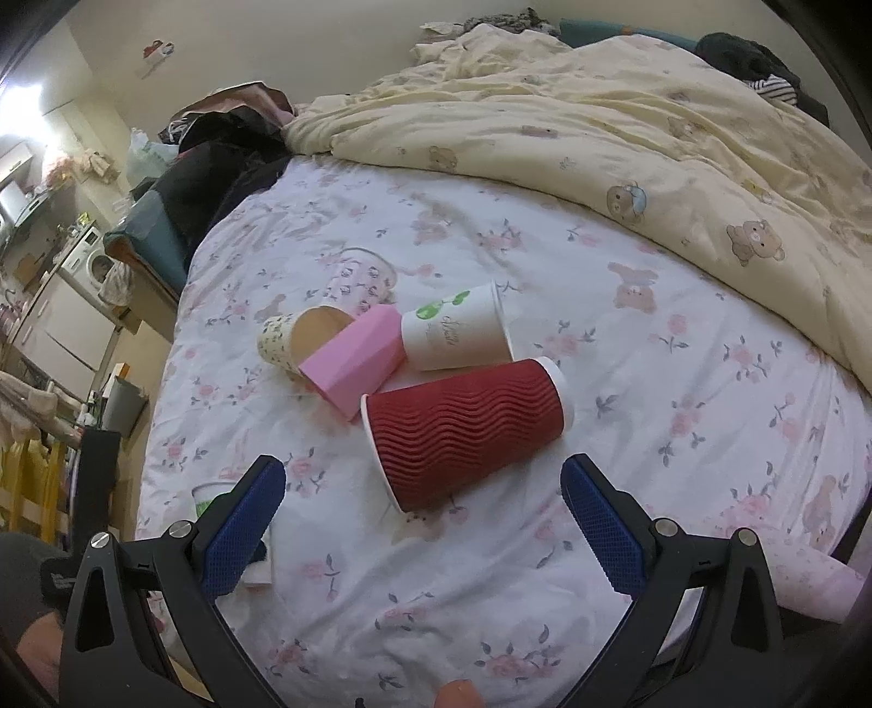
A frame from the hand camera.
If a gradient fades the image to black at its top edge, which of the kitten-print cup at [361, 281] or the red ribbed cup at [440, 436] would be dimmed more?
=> the kitten-print cup
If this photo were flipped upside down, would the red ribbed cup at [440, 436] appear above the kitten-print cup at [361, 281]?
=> yes
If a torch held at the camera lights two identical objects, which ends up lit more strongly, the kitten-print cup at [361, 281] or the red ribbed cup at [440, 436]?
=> the red ribbed cup
